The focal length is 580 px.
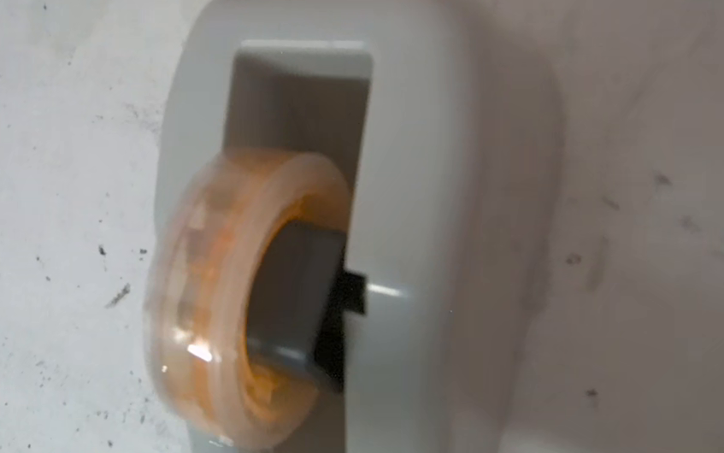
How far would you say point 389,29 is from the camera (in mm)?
76

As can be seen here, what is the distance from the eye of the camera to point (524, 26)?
118 mm

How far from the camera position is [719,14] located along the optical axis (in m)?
0.108

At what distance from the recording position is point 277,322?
0.258ft

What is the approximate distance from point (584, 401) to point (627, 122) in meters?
0.048

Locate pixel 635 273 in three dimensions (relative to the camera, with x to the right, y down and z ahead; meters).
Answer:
(0.047, 0.008, 0.113)

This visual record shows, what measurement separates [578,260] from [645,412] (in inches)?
1.06

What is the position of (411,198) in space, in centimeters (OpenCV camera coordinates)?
(0.5, -0.3, 7.5)

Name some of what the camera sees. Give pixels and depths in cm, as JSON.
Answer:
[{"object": "tape roll", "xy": [234, 303], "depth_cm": 7.1}, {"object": "tape dispenser", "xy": [446, 214], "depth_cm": 7.5}]

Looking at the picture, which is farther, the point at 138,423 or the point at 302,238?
the point at 138,423

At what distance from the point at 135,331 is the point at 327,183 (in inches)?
3.86

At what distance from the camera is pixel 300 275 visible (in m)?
0.080

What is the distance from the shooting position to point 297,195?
0.274 ft

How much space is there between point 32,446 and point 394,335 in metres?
0.160

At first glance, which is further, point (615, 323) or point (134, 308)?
point (134, 308)

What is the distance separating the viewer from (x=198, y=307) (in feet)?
0.234

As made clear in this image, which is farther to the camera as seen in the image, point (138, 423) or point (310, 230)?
point (138, 423)

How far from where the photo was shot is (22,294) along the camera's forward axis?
17.7cm
